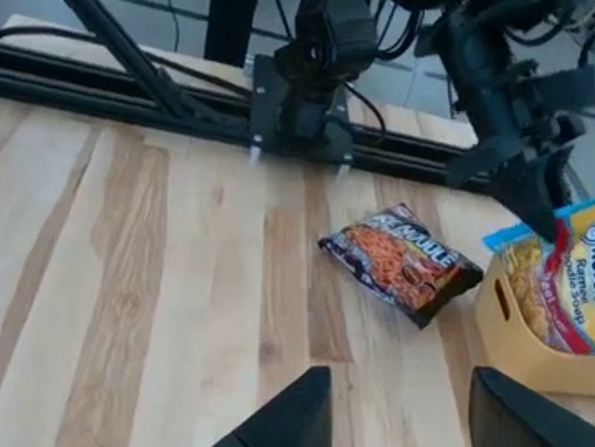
Query: how far do the fingers have to go forward to get to the red-orange Maruchan packet @ (417, 273)
Round it. Spell it out.
Result: Thirty-nine centimetres.
Query: State the lateral offset of the red-orange Maruchan packet @ (417, 273) with respect to the gripper tips. Round it. Spell it out.
Result: Right by five centimetres.
